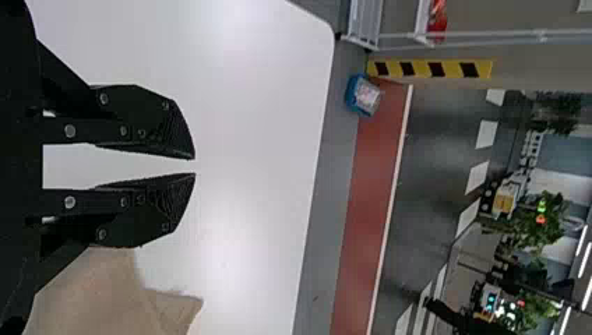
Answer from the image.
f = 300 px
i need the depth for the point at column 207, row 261 47.3 centimeters
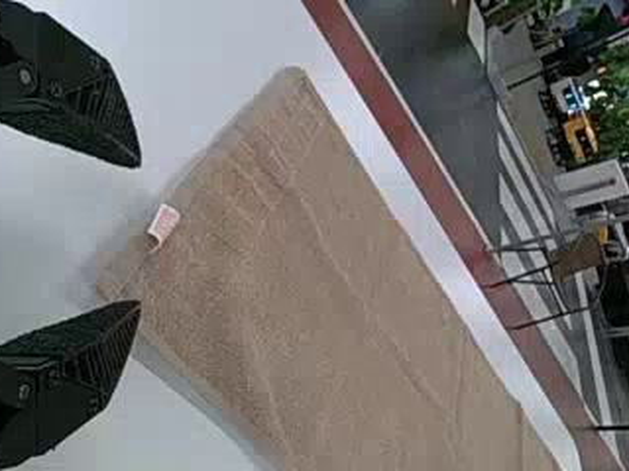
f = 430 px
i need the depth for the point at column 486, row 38 726.2 centimeters
